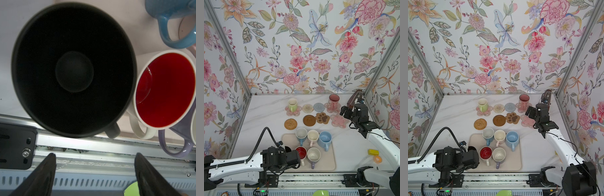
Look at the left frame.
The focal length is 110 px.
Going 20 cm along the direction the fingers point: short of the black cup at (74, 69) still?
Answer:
no
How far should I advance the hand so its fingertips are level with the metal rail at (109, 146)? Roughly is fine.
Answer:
about 10 cm
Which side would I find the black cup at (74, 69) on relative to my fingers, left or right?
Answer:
left
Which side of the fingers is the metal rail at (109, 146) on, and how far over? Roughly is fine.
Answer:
right 3 cm
